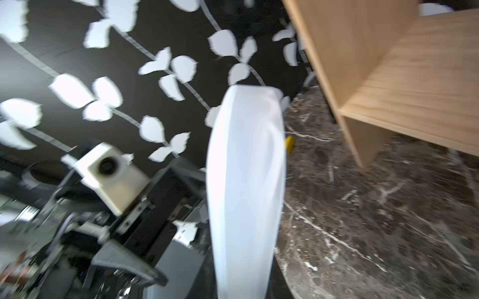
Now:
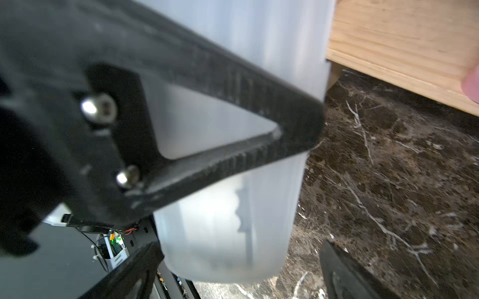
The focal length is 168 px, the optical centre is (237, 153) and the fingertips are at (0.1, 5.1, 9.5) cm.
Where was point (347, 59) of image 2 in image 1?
[386, 125]
